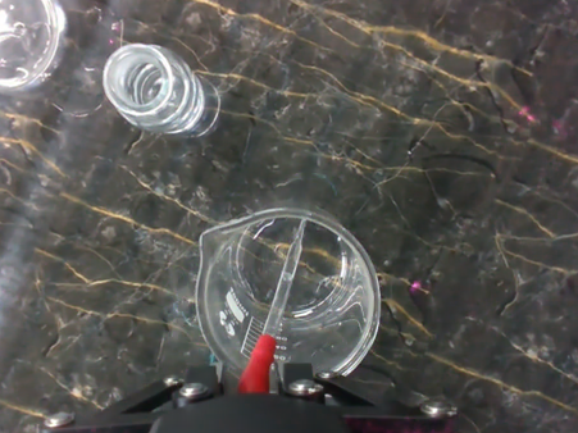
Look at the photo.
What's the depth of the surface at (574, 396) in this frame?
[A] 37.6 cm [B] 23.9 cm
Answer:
[A] 37.6 cm
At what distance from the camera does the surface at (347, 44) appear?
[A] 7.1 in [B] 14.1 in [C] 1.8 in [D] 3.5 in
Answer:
[B] 14.1 in
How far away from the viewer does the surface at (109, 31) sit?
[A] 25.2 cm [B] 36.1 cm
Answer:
[B] 36.1 cm
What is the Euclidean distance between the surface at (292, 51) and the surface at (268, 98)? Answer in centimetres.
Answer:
3.2 cm
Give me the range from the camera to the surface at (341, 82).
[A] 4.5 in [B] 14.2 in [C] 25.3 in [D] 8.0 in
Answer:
[B] 14.2 in
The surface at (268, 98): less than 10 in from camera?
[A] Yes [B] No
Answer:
[B] No
